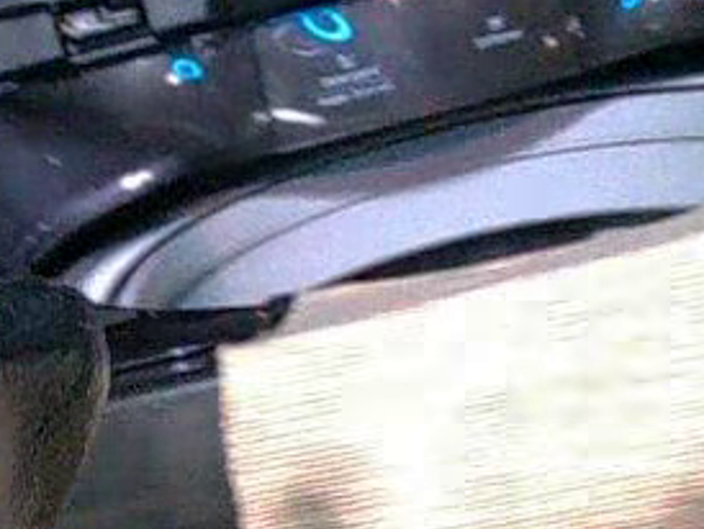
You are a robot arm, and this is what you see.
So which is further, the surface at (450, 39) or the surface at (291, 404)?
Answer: surface at (450, 39)
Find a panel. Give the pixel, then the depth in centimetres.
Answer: (368, 44), 59.1 centimeters
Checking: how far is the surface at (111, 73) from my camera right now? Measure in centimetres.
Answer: 57.8
